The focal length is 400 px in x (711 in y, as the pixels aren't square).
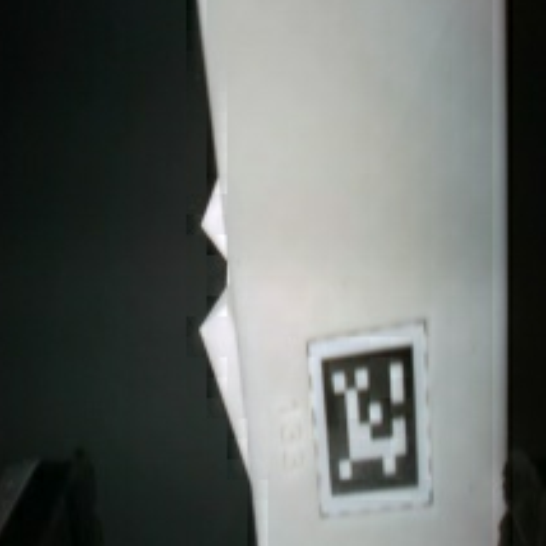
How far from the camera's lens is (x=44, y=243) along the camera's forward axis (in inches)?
11.23

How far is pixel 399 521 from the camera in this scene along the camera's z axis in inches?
3.72

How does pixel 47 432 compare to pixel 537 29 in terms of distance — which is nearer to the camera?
pixel 537 29

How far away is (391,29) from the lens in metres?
0.08

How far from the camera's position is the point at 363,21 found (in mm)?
80

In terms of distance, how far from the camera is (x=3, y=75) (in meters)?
0.27

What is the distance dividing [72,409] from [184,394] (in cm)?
9.2

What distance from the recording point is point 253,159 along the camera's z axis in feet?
0.28

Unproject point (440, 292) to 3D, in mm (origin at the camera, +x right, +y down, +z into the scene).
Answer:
(35, 2, 85)

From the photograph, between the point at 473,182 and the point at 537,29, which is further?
the point at 537,29

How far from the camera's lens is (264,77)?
0.276ft

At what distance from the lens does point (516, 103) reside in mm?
224

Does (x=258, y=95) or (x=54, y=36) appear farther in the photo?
(x=54, y=36)

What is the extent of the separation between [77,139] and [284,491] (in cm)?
22.9

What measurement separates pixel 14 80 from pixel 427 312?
0.949 ft

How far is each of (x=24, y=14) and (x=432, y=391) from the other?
286 mm

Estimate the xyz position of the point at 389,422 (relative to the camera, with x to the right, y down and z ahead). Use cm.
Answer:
(2.6, 1.9, 9.1)

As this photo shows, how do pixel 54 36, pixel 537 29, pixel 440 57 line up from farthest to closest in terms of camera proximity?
pixel 54 36 → pixel 537 29 → pixel 440 57

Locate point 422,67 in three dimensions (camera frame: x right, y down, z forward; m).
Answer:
(0.030, -0.023, 0.080)

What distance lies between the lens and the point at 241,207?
8.9 centimetres

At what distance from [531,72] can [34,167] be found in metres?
0.31

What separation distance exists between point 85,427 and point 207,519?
0.328 ft

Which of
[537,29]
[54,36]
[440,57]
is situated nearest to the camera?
[440,57]
